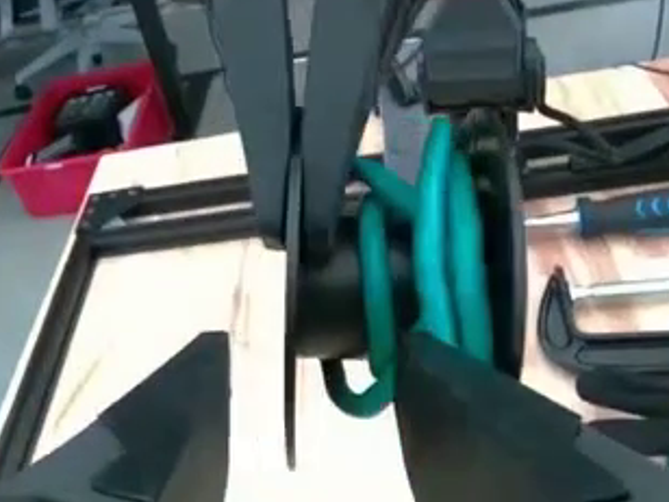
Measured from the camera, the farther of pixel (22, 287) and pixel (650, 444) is pixel (22, 287).
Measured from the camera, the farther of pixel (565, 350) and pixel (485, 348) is pixel (565, 350).
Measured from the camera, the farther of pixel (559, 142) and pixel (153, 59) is pixel (153, 59).
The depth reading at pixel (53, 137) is 2228 millimeters.
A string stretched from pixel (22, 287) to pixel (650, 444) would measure 1836 millimeters.
